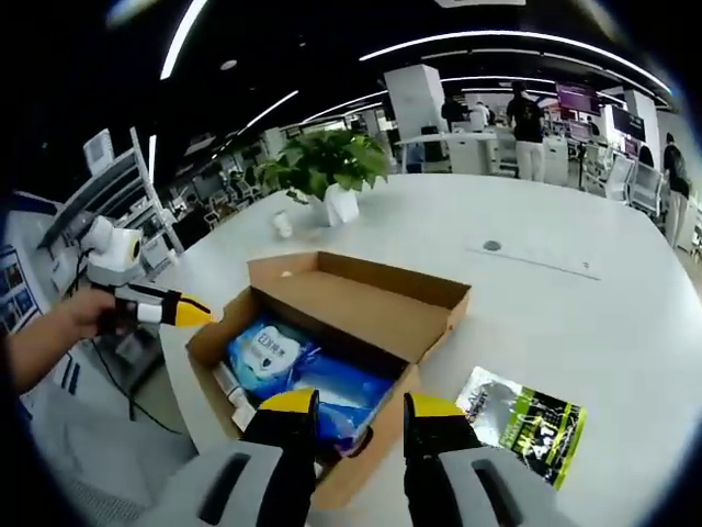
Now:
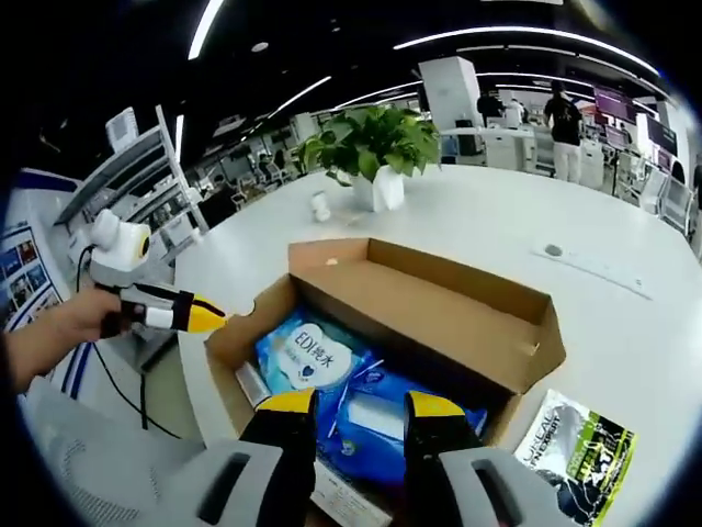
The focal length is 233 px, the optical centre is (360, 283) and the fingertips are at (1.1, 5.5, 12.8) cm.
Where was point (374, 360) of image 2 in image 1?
[313, 348]
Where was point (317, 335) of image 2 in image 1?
[274, 334]
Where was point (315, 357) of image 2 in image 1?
[272, 351]
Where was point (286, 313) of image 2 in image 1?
[251, 319]
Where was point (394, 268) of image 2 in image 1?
[339, 275]
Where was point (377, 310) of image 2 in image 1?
[320, 311]
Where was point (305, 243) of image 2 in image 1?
[260, 260]
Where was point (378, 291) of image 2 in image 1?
[321, 295]
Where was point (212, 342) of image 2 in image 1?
[192, 347]
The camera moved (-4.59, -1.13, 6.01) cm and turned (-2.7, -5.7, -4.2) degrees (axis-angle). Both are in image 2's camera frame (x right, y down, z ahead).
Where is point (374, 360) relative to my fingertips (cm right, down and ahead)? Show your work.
Same point in image 1: (313, 348)
Lens distortion: too large to triangulate
Depth by eye: about 21.0 cm
Right of the camera: about 1.4 cm
Down from the camera: about 7.3 cm
From the fingertips = (right, down, depth) - fingertips = (1.4, 7.3, 21.0) - (1.1, 5.5, 12.8) = (0.3, 1.8, 8.2) cm
If I closed now, would that point be between the fingertips? no
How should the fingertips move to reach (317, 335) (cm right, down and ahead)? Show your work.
Same point in image 1: (274, 334)
Lens distortion: too large to triangulate
Depth by eye: about 27.4 cm
Right of the camera: about -5.2 cm
Down from the camera: about 6.3 cm
From the fingertips = (right, down, depth) - fingertips = (-5.2, 6.3, 27.4) - (1.1, 5.5, 12.8) = (-6.3, 0.8, 14.6) cm
If I closed now, would that point be between the fingertips? no
